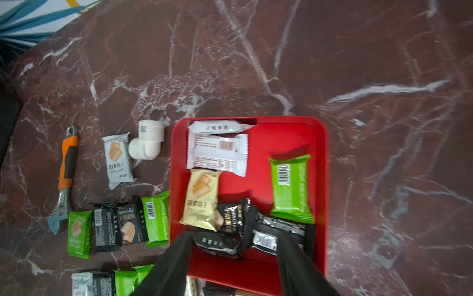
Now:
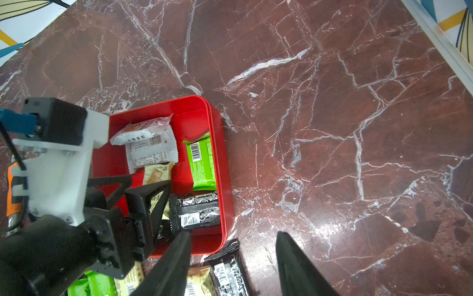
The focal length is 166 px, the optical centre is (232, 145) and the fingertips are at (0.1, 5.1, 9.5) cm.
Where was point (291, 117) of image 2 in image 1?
[404, 160]
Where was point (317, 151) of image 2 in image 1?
[431, 208]
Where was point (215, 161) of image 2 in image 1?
[316, 193]
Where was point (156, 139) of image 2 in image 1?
[227, 144]
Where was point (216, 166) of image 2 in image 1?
[314, 199]
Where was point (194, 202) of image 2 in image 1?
[274, 225]
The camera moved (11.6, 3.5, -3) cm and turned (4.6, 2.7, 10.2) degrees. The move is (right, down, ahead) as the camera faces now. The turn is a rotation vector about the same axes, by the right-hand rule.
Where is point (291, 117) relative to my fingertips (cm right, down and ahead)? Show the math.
Match in image 1: (404, 160)
Lens distortion: small
With the camera's turn undone = (404, 160) rotated by (-4.6, -2.7, -10.2) degrees = (390, 144)
Parallax in x = 390 - 291 = 99 px
Pixels from centre = 390 - 232 = 158 px
Depth = (focal length * move right - pixels from centre * move ahead) / parallax = (166 * 11.6 - 158 * (-3)) / 99 = (1925.6 - (-474)) / 99 = 2399.6 / 99 = 24.2 cm
Right of the camera ~ 8.7 cm
Down from the camera ~ -3.8 cm
Offset = (right, down, depth) - fingertips = (8.7, -3.8, 24.2) - (0.1, 5.1, 9.5) = (8.6, -8.9, 14.7) cm
If I closed now, would that point be between the fingertips? no
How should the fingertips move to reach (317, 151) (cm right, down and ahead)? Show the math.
Match in image 1: (431, 208)
Lens distortion: small
With the camera's turn undone = (431, 208) rotated by (-4.6, -2.7, -10.2) degrees = (426, 185)
Parallax in x = 426 - 317 = 109 px
Pixels from centre = 426 - 232 = 194 px
Depth = (focal length * move right - pixels from centre * move ahead) / parallax = (166 * 11.6 - 194 * (-3)) / 109 = (1925.6 - (-582)) / 109 = 2507.6 / 109 = 23.0 cm
Right of the camera = (x - centre x) * depth / focal length = (317 - 232) * 23.0 / 166 = 11.8 cm
Down from the camera = (y - centre y) * depth / focal length = (151 - 145) * 23.0 / 166 = 0.8 cm
Offset = (right, down, depth) - fingertips = (11.8, 0.8, 23.0) - (0.1, 5.1, 9.5) = (11.7, -4.3, 13.5) cm
If I closed now, would that point be between the fingertips? no
